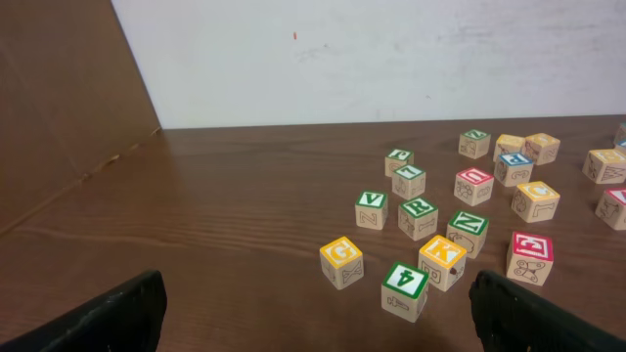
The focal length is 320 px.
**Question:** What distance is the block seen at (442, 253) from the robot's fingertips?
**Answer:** about 0.214 metres

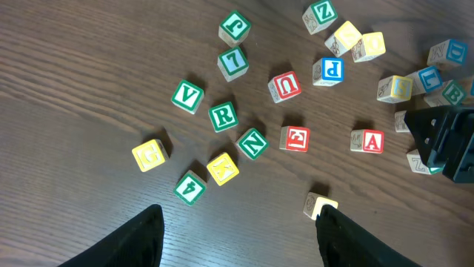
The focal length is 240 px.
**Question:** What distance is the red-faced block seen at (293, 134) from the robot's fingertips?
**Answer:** about 0.224 metres

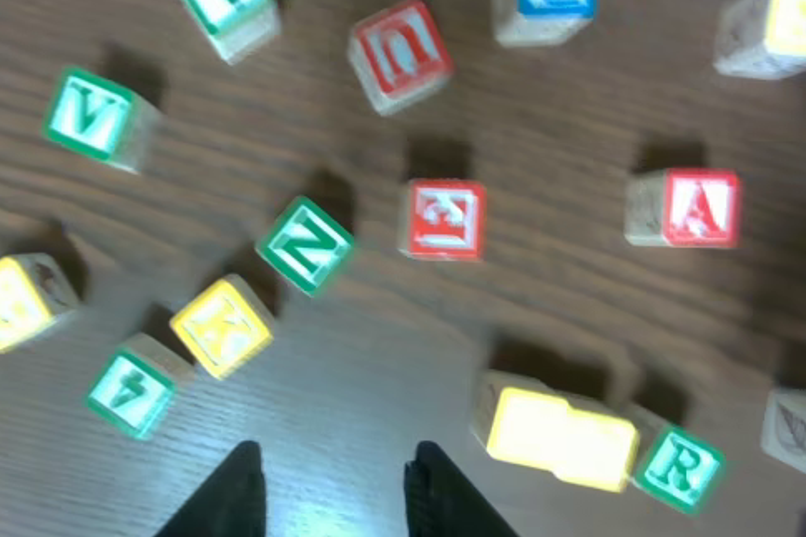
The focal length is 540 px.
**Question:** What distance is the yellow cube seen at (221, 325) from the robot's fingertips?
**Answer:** about 0.133 metres

